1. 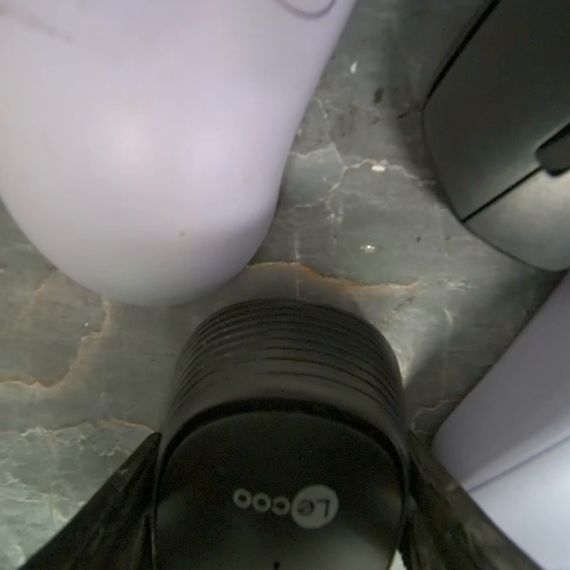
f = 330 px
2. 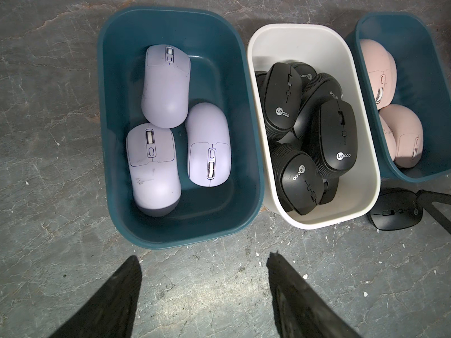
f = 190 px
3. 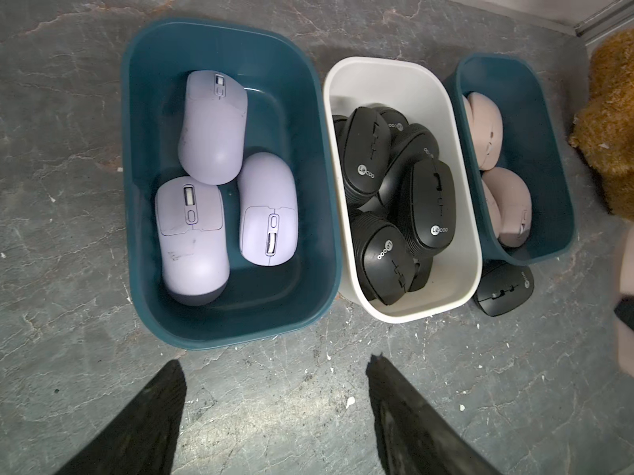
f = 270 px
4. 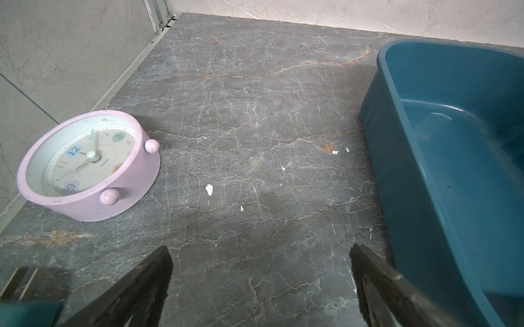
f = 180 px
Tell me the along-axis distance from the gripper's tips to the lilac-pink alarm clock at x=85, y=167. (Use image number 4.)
around 0.065 meters
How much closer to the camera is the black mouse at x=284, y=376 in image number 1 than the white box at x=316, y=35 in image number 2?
0.205 meters
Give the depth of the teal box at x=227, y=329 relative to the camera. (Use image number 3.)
around 0.216 meters
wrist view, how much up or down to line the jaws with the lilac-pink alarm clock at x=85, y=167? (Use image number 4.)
up: 0.014 meters
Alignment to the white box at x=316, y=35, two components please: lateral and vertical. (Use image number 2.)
right: 0.159 meters, then up: 0.117 meters
